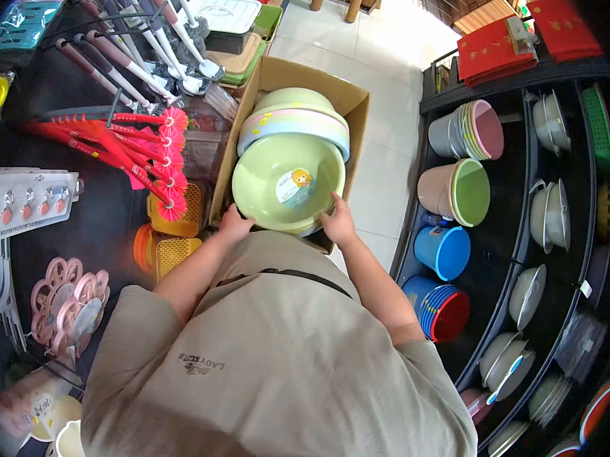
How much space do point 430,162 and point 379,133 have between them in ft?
1.426

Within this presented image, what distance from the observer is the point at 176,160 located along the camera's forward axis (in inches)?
24.34

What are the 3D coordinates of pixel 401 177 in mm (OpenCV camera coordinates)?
(717, -379, 1621)

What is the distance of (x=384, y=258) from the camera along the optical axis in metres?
1.737

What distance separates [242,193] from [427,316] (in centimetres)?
125.0

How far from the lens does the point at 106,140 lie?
0.245 meters

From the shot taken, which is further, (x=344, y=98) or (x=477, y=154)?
(x=477, y=154)

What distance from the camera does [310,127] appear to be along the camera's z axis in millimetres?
621

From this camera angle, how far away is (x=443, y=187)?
1.181 m

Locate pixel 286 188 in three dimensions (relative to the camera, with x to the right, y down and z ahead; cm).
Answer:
(-6.2, -13.5, 79.7)

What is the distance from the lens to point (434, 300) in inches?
49.07

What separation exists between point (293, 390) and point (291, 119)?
61.1 cm

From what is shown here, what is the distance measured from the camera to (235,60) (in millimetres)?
841

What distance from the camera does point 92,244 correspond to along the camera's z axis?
80.9cm

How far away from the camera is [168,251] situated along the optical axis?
0.915m

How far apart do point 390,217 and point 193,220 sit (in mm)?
1324

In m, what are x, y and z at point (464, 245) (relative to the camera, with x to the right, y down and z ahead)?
(1.072, 0.108, 1.313)

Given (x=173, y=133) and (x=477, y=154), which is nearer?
(x=173, y=133)

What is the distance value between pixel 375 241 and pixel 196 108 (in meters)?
1.446

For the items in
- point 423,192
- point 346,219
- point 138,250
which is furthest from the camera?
point 423,192

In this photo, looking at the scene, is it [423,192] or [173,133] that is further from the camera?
[423,192]

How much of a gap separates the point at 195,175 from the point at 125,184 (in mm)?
353

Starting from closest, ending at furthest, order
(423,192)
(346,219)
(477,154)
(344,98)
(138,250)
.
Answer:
(346,219) → (344,98) → (138,250) → (477,154) → (423,192)
